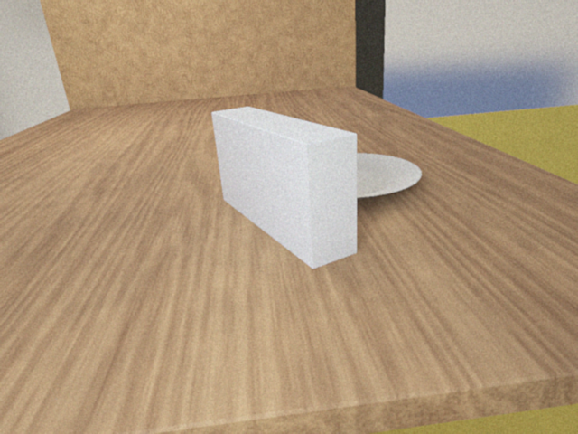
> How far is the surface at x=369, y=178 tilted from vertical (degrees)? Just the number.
90
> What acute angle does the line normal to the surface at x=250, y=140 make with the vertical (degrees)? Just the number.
90
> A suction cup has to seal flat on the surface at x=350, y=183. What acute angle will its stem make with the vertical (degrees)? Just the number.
90
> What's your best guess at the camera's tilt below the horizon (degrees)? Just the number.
24
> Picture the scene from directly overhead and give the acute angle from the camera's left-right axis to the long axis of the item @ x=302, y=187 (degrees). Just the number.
60
